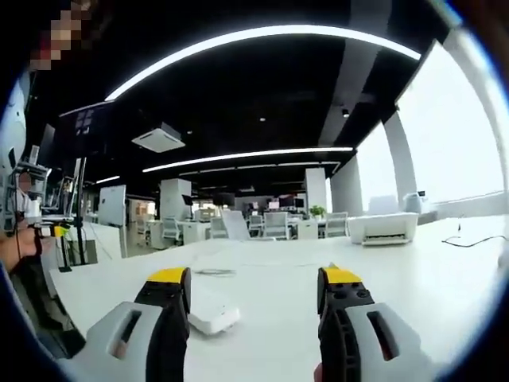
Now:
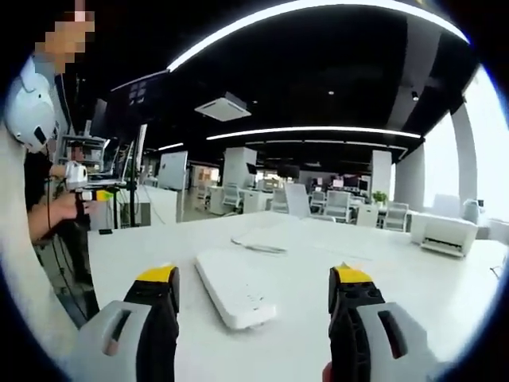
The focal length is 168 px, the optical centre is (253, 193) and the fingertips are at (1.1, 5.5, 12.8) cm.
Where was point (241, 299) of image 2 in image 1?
[208, 309]
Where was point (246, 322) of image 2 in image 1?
[218, 326]
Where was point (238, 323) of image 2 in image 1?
[213, 328]
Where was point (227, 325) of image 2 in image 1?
[202, 332]
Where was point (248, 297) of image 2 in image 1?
[213, 307]
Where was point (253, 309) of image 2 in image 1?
[221, 314]
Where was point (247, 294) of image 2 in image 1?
[212, 306]
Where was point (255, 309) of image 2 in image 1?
[222, 313]
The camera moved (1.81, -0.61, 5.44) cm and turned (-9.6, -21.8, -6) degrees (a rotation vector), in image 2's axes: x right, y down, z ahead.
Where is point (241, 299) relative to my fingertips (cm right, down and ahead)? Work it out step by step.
Same point in image 1: (208, 309)
Lens distortion: too large to triangulate
Depth by eye ≈ 19.2 cm
Right of the camera ≈ -1.7 cm
Down from the camera ≈ 14.2 cm
Offset = (right, down, depth) − fingertips = (-1.7, 14.2, 19.2) − (1.1, 5.5, 12.8) = (-2.8, 8.7, 6.4) cm
Between the fingers? no
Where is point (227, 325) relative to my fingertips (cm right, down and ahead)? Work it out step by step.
Same point in image 1: (202, 332)
Lens distortion: too large to triangulate
Depth by eye ≈ 17.3 cm
Right of the camera ≈ -3.6 cm
Down from the camera ≈ 18.0 cm
Offset = (right, down, depth) − fingertips = (-3.6, 18.0, 17.3) − (1.1, 5.5, 12.8) = (-4.7, 12.5, 4.5) cm
Between the fingers? no
